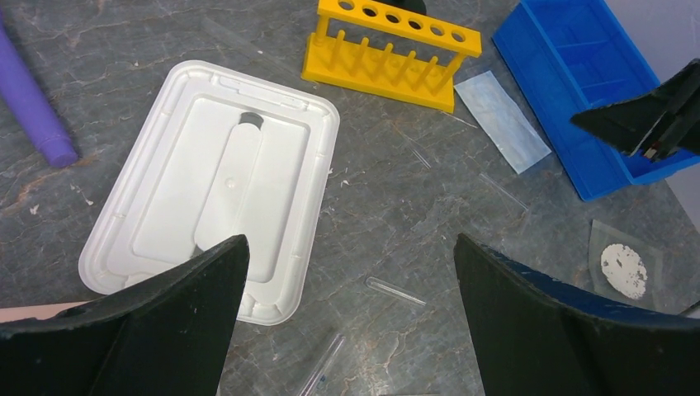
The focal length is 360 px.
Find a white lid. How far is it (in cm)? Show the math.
Pixel: (219, 179)
Endpoints: (122, 170), (318, 214)
Span in the image = sqrt((318 - 122)^2 + (214 - 170)^2) = 201 px
True span: about 22.2 cm
Depth = focal length * true span / span in the image = 360 * 22.2 / 201 = 39.8 cm
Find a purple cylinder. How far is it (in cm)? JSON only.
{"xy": [21, 92], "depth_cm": 36.9}
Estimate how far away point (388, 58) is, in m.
0.54
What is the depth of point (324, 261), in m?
0.42
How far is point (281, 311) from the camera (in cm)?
38.0
